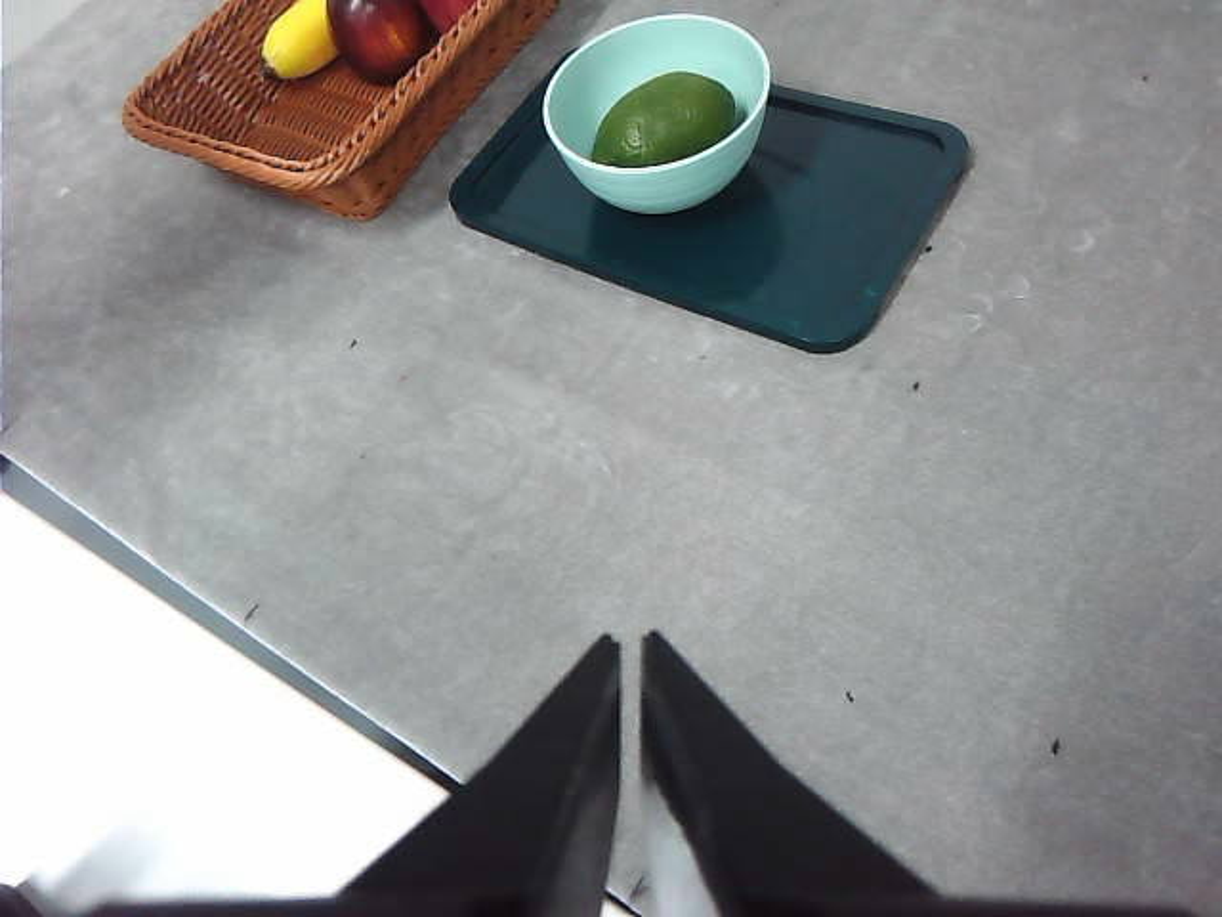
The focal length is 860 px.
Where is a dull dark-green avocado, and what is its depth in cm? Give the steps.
Pixel: (663, 119)
Opposite edges: (595, 143), (733, 97)
Apparent span = √((733 − 595)² + (143 − 97)²) = 145 px
True span ≈ 7.6 cm
Depth = focal length × true span / apparent span = 860 × 7.6 / 145 = 45.1 cm
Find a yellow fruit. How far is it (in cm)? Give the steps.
Pixel: (300, 37)
Opposite edges: (259, 48), (330, 32)
Apparent span = √((330 − 259)² + (48 − 32)²) = 73 px
True span ≈ 4.6 cm
Depth = focal length × true span / apparent span = 860 × 4.6 / 73 = 54.2 cm
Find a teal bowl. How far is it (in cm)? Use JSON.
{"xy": [631, 169], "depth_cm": 42.3}
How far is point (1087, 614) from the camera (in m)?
0.34
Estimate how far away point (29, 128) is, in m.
0.64
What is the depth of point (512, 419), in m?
0.43
